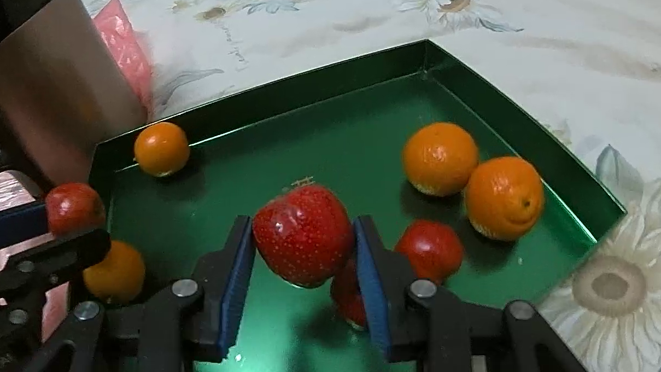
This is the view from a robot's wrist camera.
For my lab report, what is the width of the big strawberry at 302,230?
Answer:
I'd say 3.1 cm.
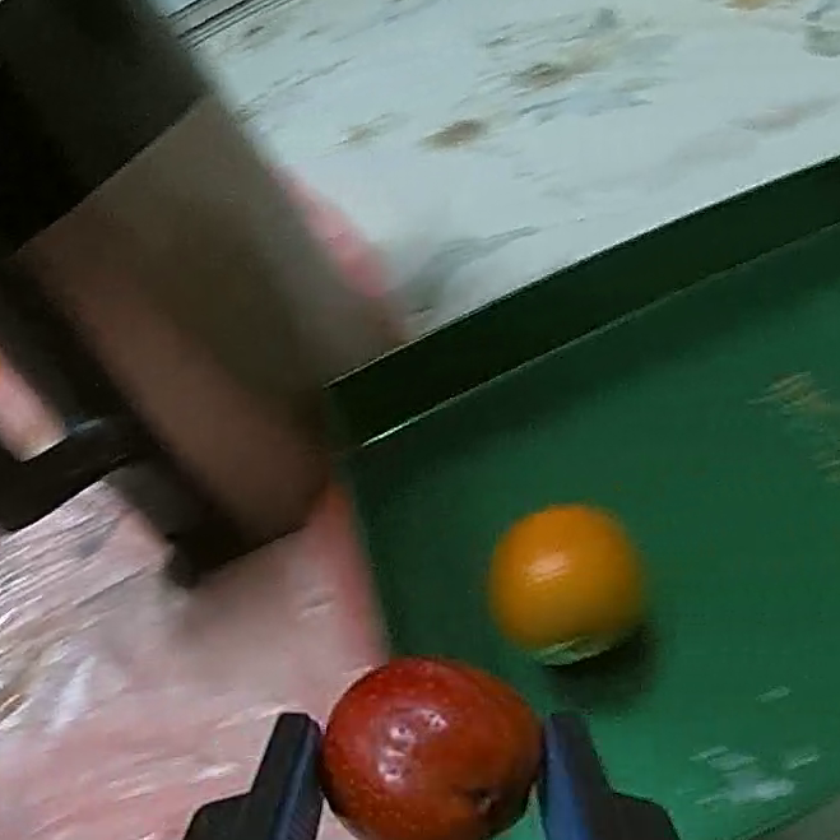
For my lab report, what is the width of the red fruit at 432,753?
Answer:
I'd say 3.1 cm.
